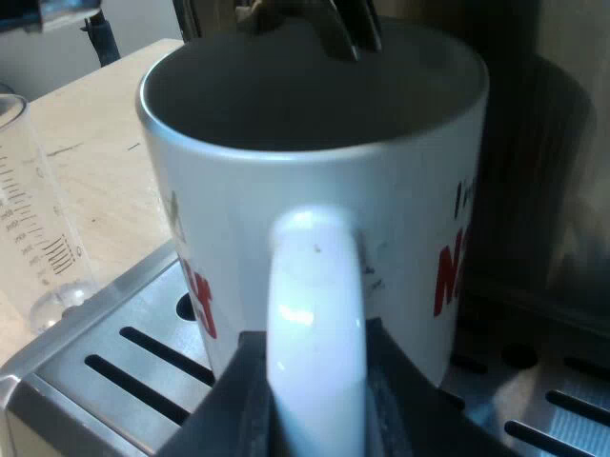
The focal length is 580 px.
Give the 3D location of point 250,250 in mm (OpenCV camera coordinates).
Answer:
(-14, 3, 125)

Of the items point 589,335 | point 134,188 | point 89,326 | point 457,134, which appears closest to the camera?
point 457,134

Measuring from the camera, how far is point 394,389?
0.268ft

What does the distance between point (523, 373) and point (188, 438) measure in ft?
0.451

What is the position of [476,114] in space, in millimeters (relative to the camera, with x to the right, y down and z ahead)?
(36, -27, 129)

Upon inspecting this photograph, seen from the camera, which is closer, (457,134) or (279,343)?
(279,343)

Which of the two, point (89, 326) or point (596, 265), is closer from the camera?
point (596, 265)

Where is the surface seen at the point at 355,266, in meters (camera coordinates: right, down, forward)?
(0.008, 0.005, 0.105)

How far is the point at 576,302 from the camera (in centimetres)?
19.2

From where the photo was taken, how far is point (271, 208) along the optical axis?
117 mm

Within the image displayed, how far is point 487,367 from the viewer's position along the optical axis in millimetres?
185

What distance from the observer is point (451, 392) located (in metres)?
0.178

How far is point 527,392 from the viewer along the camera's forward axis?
0.176m

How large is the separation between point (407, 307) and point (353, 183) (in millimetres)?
42

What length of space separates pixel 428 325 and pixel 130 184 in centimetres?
31.4

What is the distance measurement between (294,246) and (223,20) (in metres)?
0.132

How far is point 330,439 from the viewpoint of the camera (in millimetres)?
89

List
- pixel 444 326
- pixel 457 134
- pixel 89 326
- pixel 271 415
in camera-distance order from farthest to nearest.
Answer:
pixel 89 326 > pixel 444 326 > pixel 457 134 > pixel 271 415

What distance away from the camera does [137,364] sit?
20.2 centimetres

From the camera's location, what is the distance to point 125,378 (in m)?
0.199

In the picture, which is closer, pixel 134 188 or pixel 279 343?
pixel 279 343

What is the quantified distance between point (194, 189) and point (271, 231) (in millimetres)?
19

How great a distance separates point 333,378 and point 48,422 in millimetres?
140
